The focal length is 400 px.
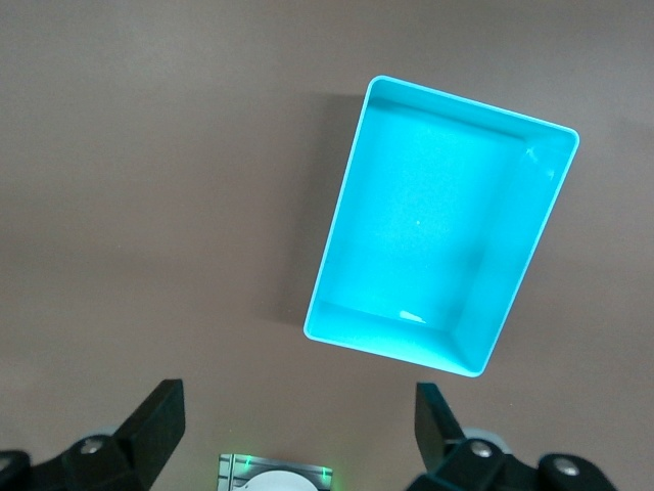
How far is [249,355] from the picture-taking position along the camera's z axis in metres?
0.618

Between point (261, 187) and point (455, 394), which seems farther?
point (455, 394)

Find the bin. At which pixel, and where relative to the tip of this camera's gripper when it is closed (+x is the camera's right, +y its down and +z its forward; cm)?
[439, 219], offset (16.6, -9.9, 39.1)

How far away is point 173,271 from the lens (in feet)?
1.907

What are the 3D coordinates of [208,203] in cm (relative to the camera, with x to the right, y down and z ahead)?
(-16.8, -6.2, 55.3)

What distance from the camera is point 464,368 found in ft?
1.608

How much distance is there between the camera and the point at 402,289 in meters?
0.585

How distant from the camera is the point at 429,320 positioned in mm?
596

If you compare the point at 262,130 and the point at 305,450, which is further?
the point at 305,450

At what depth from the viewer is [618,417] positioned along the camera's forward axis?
2.107 ft

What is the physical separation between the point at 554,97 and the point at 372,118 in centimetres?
23.7

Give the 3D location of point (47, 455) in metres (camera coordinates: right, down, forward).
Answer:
(-0.487, 0.361, 0.678)

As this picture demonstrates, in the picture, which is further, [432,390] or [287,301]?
[287,301]

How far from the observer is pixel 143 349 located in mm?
618

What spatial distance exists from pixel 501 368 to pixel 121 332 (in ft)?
1.959

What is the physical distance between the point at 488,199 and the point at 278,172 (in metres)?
0.292

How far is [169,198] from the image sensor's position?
21.72 inches

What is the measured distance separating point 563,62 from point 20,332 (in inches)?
34.21
